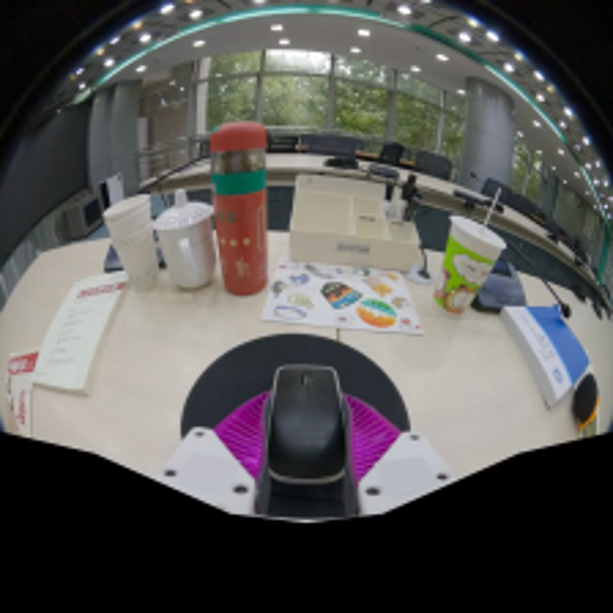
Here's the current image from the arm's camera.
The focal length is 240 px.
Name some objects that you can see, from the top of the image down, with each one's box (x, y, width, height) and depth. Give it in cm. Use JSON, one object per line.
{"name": "red thermos bottle", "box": [211, 123, 57, 173], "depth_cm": 20.4}
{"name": "beige storage box", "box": [290, 175, 131, 96], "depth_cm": 39.4}
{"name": "white ceramic mug", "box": [153, 192, 63, 98], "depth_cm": 25.8}
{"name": "white paper cup", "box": [104, 194, 47, 47], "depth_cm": 24.3}
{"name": "white paper cup", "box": [432, 216, 74, 99], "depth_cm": 24.3}
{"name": "white paper cup", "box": [115, 233, 44, 57], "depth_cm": 29.4}
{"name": "colorful sticker sheet", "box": [263, 260, 161, 74], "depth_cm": 33.4}
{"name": "black round mouse pad", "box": [181, 334, 229, 104], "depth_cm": 23.0}

